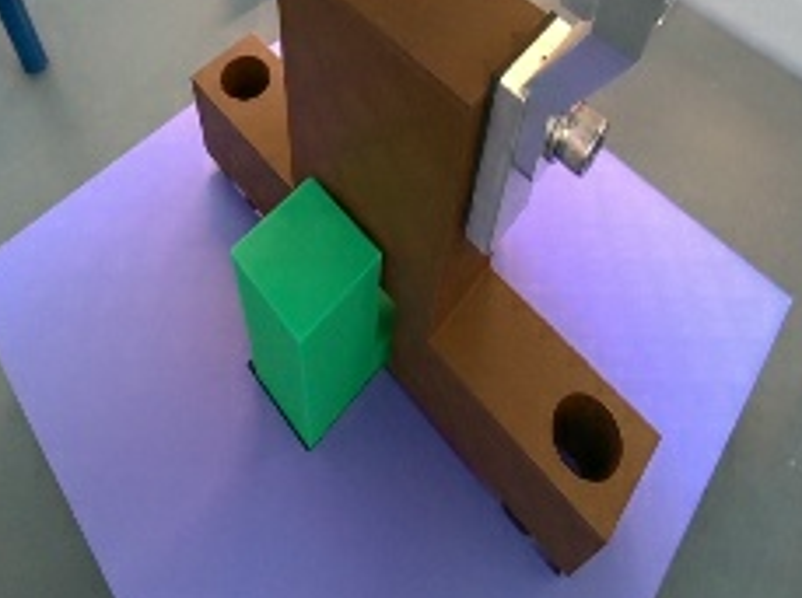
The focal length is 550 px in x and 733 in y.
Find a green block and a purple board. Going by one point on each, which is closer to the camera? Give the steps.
Green block: at (309, 288), depth ≈ 14.7 cm
Purple board: at (120, 379), depth ≈ 19.2 cm
Compare the depths: 14.7 < 19.2
Answer: green block
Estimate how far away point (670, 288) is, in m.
0.215
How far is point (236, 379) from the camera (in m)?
0.193
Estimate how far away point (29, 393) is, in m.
0.188
